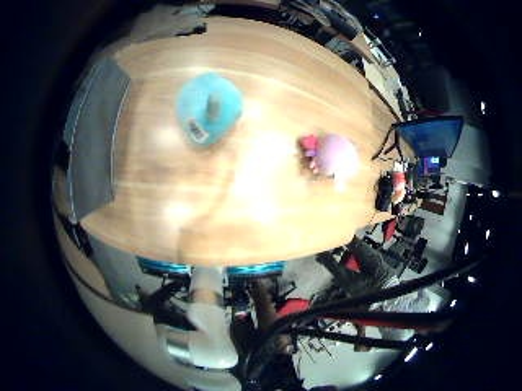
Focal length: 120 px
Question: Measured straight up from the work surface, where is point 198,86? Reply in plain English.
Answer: Its height is 9.0 centimeters.

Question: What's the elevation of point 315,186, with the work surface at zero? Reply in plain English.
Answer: Its height is 0.0 centimeters.

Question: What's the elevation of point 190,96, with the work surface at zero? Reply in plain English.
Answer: It's 8.8 centimeters up.

